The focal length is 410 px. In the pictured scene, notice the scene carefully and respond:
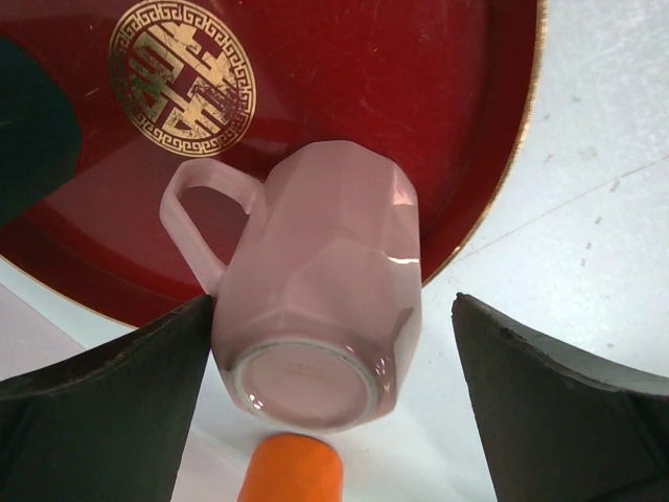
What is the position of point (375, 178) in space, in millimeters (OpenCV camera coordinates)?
(16, -33, 177)

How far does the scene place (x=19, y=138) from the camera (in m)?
0.171

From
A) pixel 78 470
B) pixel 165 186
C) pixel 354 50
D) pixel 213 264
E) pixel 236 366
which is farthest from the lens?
pixel 165 186

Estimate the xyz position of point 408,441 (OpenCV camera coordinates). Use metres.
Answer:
(0.060, 0.160, 0.347)

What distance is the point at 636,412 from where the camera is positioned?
0.189 feet

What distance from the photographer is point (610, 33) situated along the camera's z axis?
0.165 m

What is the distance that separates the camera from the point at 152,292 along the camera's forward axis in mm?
269

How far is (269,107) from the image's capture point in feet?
0.632

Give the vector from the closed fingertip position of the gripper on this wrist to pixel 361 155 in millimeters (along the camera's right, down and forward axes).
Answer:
(12, -63, 39)

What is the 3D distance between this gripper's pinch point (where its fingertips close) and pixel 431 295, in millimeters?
119

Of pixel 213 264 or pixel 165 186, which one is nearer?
pixel 213 264

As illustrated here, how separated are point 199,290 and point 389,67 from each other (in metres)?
0.178

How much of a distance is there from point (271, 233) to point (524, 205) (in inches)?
5.45

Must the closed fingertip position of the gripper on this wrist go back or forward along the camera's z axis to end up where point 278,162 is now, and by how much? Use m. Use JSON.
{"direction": "forward", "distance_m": 0.059}

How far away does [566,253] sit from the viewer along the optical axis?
22.5 centimetres

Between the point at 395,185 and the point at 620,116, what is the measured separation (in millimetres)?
106

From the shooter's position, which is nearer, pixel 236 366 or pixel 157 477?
pixel 157 477

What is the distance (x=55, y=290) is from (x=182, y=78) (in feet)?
0.502

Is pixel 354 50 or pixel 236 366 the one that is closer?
pixel 236 366

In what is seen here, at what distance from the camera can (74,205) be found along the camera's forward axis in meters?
0.239

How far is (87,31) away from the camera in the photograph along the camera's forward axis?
0.597 ft

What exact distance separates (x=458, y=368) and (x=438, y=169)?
0.507 ft

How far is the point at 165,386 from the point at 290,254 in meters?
0.053

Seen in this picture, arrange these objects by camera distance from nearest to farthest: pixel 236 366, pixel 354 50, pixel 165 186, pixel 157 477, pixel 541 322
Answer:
pixel 157 477 → pixel 236 366 → pixel 354 50 → pixel 165 186 → pixel 541 322

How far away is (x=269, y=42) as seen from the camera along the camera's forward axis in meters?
0.176

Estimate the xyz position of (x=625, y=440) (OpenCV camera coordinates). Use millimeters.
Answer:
(43, 28, 60)

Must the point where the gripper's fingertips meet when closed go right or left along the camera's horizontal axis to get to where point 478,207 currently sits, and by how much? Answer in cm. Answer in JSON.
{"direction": "right", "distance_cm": 6.6}
